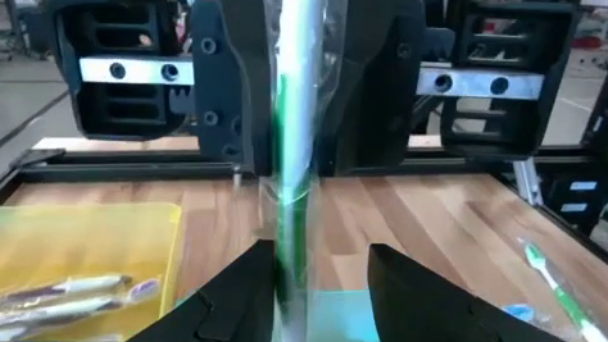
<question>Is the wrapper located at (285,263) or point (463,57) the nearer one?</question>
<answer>The wrapper located at (285,263) is in front.</answer>
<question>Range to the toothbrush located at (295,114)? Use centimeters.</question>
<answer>9.3 centimeters from the camera.</answer>
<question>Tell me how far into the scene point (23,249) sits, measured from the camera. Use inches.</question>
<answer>Around 16.7 inches.</answer>
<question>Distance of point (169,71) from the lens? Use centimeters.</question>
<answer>Somewhere near 16.0 centimeters.</answer>
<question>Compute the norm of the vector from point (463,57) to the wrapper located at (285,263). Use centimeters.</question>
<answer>Approximately 11.0 centimeters.</answer>
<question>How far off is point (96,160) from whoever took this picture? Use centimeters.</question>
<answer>That's 64.4 centimeters.</answer>
